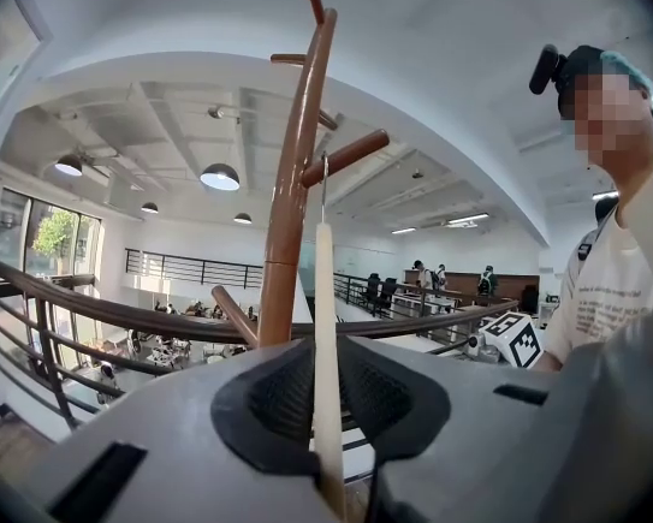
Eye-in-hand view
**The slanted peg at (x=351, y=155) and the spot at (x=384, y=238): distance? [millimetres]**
6703

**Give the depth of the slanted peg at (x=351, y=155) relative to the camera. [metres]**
0.141

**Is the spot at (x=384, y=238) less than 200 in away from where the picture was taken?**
No.

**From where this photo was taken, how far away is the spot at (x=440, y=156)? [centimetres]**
111.4

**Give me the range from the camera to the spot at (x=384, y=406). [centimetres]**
6.7

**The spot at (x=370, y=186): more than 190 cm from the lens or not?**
Yes.

